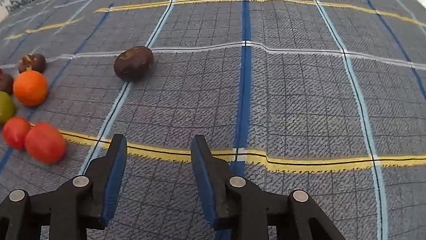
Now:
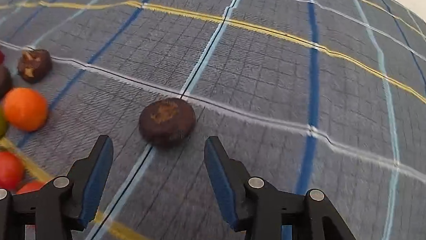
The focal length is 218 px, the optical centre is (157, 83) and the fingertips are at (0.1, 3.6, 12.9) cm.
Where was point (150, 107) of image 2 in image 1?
[120, 55]
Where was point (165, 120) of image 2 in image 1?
[130, 56]
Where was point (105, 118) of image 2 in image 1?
[92, 79]
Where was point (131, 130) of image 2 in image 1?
[111, 80]
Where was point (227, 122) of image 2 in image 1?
[179, 56]
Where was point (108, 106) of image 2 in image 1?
[93, 72]
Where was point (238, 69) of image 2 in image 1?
[184, 27]
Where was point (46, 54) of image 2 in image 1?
[41, 56]
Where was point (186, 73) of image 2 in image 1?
[146, 39]
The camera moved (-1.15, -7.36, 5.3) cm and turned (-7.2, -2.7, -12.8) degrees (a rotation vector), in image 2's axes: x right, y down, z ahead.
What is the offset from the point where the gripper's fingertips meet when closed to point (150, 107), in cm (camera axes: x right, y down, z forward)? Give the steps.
Same point in image 1: (120, 55)
Lens distortion: small
Corrected for the turn = (120, 55) rotated by (7.2, 2.7, 12.8) degrees = (140, 20)
Parallax in y = 20 - 107 = -87 px
Pixels from centre = 20 - 83 = -63 px
Depth = (focal length × move down - pixels from centre × move ahead) / parallax = (218 × (-7.36) - (-63) × 5.3) / (-87) = (-1604.48 - (-333.9)) / (-87) = -1270.58 / (-87) = 14.6 cm
Right of the camera = (x - centre x) × depth / focal length = (150 - 157) × 14.6 / 218 = -0.5 cm
Down from the camera = (y - centre y) × depth / focal length = (107 - 83) × 14.6 / 218 = 1.6 cm
Offset = (right, down, depth) - fingertips = (-0.5, 1.6, 14.6) - (0.1, 3.6, 12.9) = (-0.6, -2.0, 1.7) cm
Between the fingers? no
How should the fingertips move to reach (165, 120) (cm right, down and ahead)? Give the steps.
Same point in image 1: (130, 56)
Lens distortion: small
Corrected for the turn = (130, 56) rotated by (7.2, 2.7, 12.8) degrees = (150, 24)
Parallax in y = 24 - 120 = -96 px
Pixels from centre = 24 - 83 = -59 px
Depth = (focal length × move down - pixels from centre × move ahead) / parallax = (218 × (-7.36) - (-59) × 5.3) / (-96) = (-1604.48 - (-312.7)) / (-96) = -1291.78 / (-96) = 13.5 cm
Right of the camera = (x - centre x) × depth / focal length = (165 - 157) × 13.5 / 218 = 0.5 cm
Down from the camera = (y - centre y) × depth / focal length = (120 - 83) × 13.5 / 218 = 2.3 cm
Offset = (right, down, depth) - fingertips = (0.5, 2.3, 13.5) - (0.1, 3.6, 12.9) = (0.4, -1.3, 0.6) cm
Between the fingers? maybe
